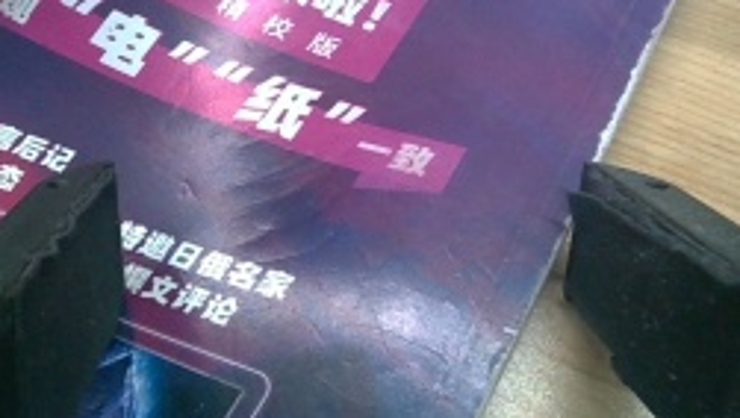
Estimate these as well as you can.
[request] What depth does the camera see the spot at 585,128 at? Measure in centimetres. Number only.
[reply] 11.3
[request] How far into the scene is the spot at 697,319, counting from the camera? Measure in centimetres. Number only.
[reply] 7.2
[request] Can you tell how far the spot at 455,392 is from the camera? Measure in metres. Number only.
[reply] 0.093
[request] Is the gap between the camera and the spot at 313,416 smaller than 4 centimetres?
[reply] nope
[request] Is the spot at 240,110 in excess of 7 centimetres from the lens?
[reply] yep
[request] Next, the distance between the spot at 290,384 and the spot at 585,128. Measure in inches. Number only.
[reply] 2.6
